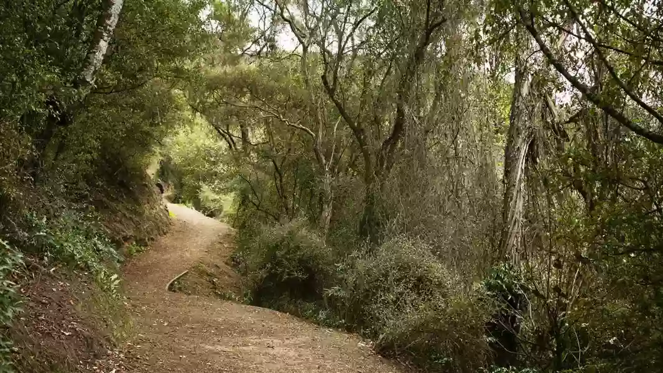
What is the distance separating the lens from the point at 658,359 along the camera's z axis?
3326mm

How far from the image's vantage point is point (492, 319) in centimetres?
710

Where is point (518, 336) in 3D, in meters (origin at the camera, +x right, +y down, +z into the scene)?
(2.97, 2.39, 7.25)

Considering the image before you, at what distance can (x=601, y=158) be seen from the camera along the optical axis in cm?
446

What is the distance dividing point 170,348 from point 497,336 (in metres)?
5.07

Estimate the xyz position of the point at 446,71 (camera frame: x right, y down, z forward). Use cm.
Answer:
(126, -125, 498)

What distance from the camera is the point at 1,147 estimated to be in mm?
4625

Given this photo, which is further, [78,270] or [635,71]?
[78,270]

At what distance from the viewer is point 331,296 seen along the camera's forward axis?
1138cm

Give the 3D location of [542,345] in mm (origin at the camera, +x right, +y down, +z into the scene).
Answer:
(3281, 2469, 7078)

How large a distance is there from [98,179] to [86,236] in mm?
6783

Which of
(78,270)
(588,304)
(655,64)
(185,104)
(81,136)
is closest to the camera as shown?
(655,64)

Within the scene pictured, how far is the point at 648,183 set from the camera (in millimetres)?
3541

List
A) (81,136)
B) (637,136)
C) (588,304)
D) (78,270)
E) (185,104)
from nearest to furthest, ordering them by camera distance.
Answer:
(637,136), (588,304), (78,270), (81,136), (185,104)

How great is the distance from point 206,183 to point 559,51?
2372cm

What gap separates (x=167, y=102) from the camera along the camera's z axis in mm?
12383

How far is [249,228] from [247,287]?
14.6 feet

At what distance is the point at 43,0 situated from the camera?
5.68 m

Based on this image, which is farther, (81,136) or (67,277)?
(81,136)

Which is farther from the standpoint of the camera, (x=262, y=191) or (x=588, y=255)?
(x=262, y=191)

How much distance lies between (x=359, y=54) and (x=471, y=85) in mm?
5151

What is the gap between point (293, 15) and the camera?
14.6 meters

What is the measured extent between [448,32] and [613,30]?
6.88m
